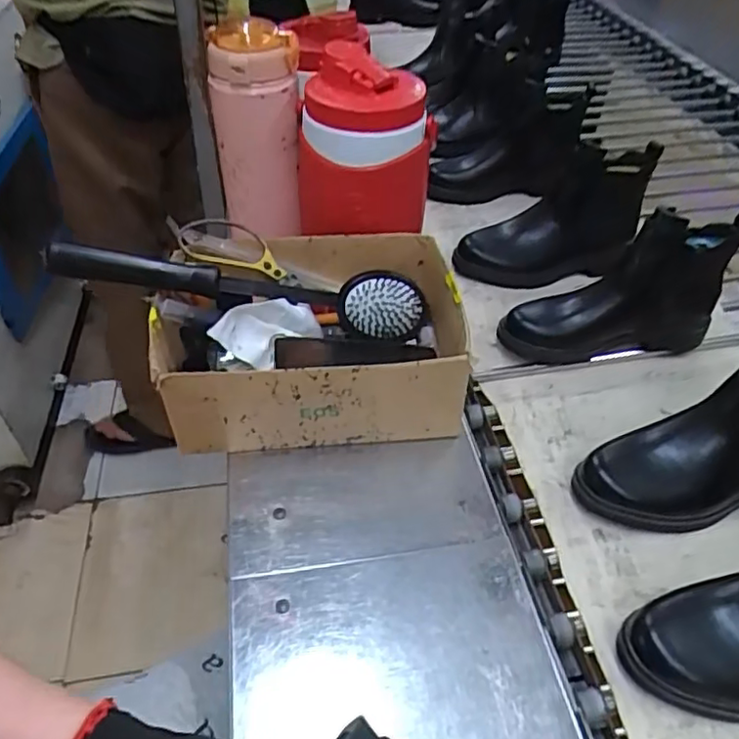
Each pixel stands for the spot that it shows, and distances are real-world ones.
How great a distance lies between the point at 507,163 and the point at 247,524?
2.198ft

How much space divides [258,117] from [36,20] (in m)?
0.60

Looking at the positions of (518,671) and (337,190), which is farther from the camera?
(337,190)

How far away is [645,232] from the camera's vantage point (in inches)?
26.10

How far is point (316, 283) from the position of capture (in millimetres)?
646

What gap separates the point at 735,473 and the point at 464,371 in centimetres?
25.4

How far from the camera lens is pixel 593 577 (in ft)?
1.74

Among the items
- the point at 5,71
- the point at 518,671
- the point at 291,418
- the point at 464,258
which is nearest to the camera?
the point at 518,671

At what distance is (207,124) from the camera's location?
79.0 centimetres

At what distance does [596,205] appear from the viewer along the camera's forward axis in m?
0.78

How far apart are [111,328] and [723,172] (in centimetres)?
139.9

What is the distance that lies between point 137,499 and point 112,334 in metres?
0.46

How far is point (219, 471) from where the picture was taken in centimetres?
136.9

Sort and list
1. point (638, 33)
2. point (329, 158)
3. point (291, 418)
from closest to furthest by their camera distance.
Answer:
point (291, 418) → point (329, 158) → point (638, 33)

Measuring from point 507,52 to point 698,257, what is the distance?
0.58 meters

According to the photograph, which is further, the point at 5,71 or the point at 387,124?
the point at 5,71

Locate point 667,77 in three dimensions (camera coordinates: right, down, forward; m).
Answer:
(0.675, -0.661, 1.407)

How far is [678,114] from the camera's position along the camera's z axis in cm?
126.5

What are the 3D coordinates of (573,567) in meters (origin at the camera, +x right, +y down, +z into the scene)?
(0.176, 0.171, 0.536)

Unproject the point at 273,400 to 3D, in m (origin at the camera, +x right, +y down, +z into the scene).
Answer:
(-0.082, 0.026, 0.528)

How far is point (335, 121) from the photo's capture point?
1.990ft

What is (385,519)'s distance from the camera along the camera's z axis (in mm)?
529
